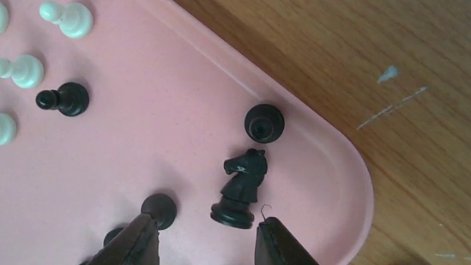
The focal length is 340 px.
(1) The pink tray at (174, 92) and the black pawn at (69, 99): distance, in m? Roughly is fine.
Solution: 0.05m
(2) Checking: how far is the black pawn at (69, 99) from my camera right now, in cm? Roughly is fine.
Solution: 15cm
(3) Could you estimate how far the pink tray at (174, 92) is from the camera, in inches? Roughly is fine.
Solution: 6in
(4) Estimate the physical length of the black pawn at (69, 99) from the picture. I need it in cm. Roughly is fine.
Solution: 2cm
